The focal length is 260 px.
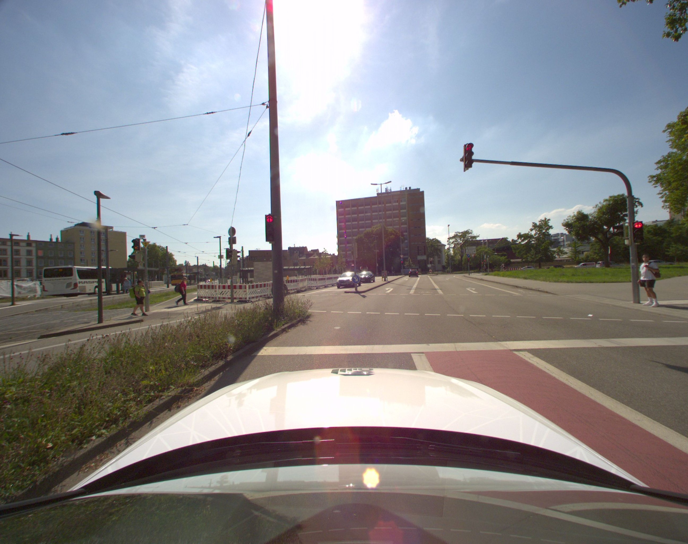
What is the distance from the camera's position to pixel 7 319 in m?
12.3

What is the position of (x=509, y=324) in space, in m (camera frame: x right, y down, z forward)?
(4.33, 1.43, 6.94)

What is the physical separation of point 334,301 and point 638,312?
36.4 ft

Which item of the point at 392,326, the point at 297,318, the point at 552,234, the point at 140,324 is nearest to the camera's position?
the point at 392,326

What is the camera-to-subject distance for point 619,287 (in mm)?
14650

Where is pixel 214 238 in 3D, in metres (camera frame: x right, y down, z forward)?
(-10.76, -2.55, 20.61)

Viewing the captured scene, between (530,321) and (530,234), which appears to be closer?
(530,321)

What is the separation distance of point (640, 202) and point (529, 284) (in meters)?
32.8

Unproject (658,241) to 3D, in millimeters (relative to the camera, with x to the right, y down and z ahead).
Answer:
(90183, -8371, 74913)

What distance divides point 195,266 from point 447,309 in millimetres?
69470

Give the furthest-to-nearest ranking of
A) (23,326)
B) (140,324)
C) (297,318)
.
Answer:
(23,326) → (140,324) → (297,318)

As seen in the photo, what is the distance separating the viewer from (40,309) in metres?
15.1

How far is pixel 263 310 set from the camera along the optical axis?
7173 millimetres

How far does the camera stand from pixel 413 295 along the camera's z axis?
49.2ft

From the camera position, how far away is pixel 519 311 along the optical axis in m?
8.91

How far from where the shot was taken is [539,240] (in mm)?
79389

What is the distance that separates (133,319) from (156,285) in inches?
2955

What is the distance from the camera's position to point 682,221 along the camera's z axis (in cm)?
2349

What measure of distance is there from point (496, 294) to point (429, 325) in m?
9.70

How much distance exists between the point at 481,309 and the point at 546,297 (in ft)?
20.2

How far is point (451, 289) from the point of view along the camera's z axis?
722 inches

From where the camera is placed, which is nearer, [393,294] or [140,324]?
[140,324]

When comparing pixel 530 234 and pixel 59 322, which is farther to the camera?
pixel 530 234
